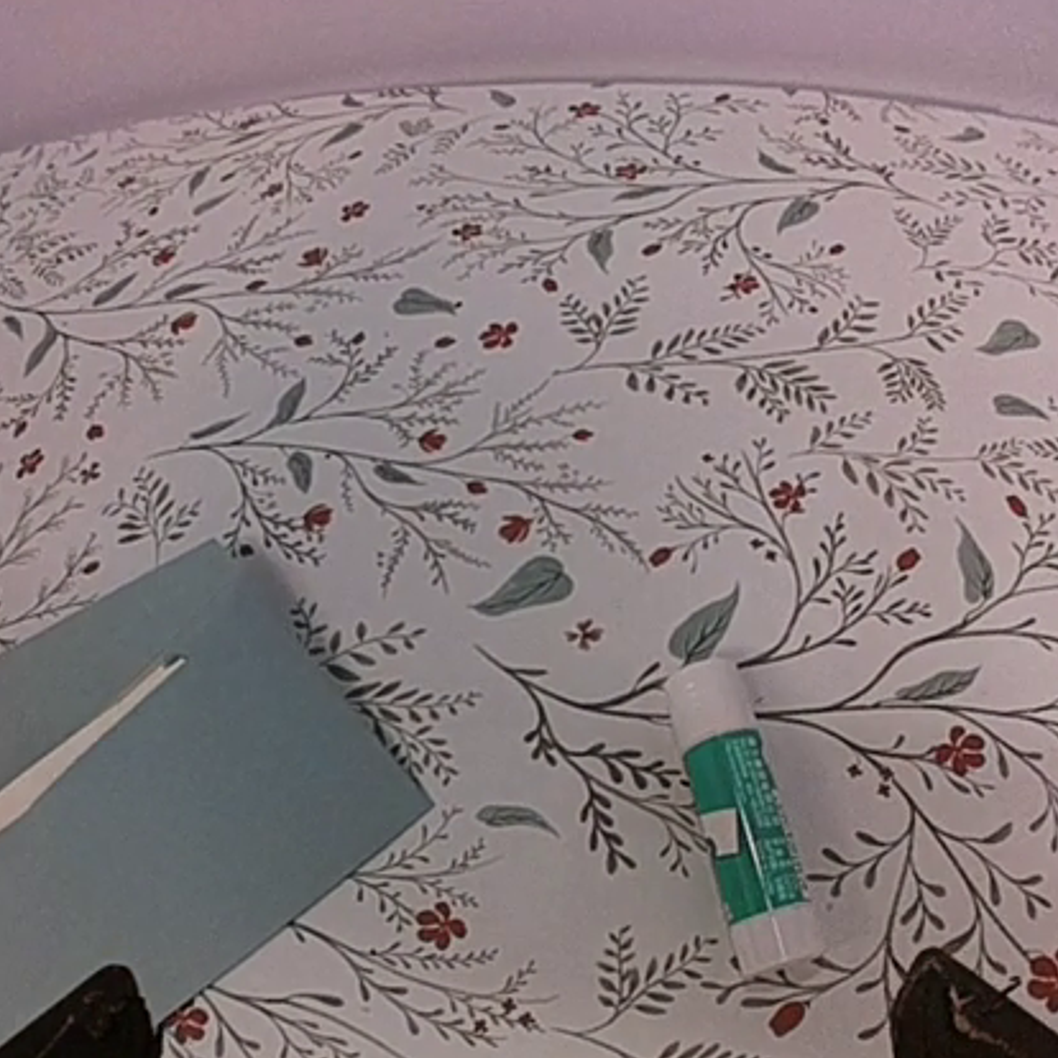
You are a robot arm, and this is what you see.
Would the teal envelope mostly fit inside a crop of the image's right half? Answer: No.
Which edge of the photo, left or right, is the teal envelope nearer to? Answer: Left.
